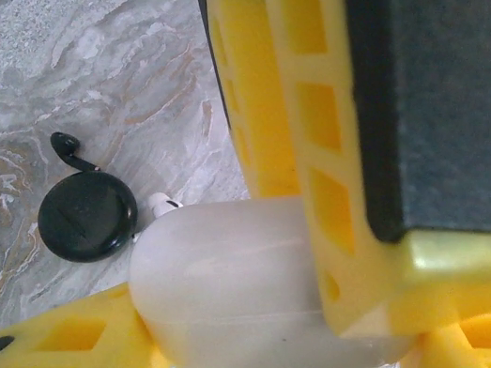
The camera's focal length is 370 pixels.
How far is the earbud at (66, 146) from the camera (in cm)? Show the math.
Actual size ~ 2.8 cm
Edge pixels: (57, 133), (85, 171)
Size in pixels = sqrt((85 - 57)**2 + (171 - 133)**2) = 47 px
Depth = focal length * actual size / size in pixels = 370 * 2.8 / 47 = 22.0 cm
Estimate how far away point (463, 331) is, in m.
0.066
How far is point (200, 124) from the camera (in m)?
0.235
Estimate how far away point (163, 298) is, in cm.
6.1
